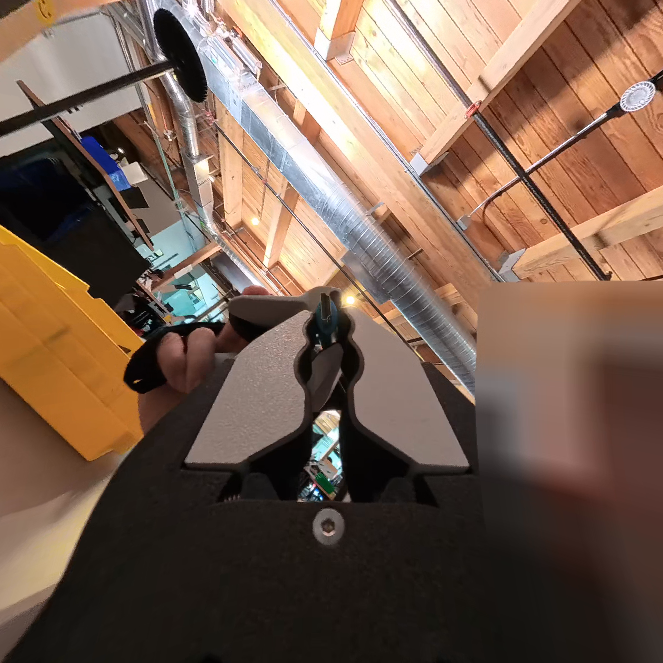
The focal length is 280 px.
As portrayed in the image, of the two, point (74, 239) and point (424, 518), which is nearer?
point (424, 518)

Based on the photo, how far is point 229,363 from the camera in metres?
0.092

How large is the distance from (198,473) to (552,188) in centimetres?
289.6

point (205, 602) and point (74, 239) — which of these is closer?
point (205, 602)

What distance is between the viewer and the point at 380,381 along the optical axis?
0.282 ft

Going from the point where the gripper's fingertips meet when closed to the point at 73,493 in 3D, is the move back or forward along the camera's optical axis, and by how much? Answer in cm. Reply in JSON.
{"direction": "forward", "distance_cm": 11.6}

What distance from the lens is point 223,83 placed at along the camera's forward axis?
8.474ft

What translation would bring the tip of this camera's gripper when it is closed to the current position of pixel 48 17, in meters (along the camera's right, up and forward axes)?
(-0.317, 0.345, 0.169)

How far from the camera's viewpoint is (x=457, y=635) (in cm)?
3.8

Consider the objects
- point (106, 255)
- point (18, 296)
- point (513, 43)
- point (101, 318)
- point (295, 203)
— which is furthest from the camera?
point (295, 203)

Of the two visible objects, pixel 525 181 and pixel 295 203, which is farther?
pixel 295 203

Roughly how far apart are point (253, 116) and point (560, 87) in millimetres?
2402

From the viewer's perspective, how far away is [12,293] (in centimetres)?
30.9

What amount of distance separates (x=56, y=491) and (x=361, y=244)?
2.752 m

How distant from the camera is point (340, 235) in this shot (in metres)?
2.856

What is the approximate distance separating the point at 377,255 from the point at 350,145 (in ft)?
3.193

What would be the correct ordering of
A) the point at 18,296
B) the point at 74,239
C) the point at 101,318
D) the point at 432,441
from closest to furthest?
the point at 432,441, the point at 18,296, the point at 101,318, the point at 74,239

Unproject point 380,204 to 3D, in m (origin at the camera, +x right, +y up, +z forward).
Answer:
(0.476, 1.243, 2.732)

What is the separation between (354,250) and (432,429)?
2.926 meters

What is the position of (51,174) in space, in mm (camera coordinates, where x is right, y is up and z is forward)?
(-2268, 1272, 2254)

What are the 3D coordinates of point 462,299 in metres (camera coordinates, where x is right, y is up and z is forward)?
(1.394, 0.343, 2.959)

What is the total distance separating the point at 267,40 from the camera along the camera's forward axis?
2.309 meters

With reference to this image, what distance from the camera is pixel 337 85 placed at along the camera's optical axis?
235.5cm

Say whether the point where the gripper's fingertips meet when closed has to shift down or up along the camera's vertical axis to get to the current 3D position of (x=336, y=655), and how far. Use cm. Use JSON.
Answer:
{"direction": "down", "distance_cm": 5.1}

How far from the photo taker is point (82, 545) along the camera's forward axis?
50 millimetres

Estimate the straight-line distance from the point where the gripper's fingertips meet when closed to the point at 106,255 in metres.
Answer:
1.618

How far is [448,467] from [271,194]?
553.3 cm
